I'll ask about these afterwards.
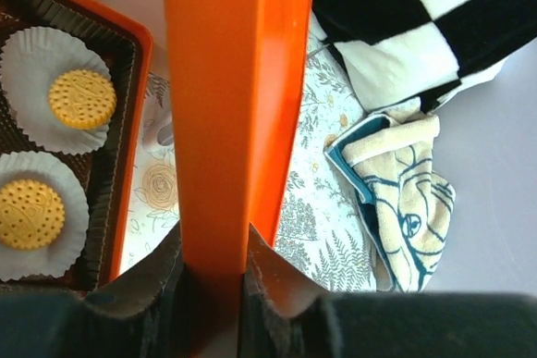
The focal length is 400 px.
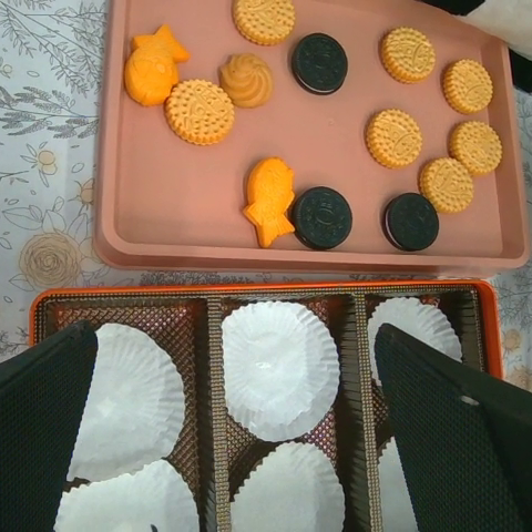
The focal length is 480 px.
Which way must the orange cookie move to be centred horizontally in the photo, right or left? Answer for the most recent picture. left
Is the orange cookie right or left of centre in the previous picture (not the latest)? left
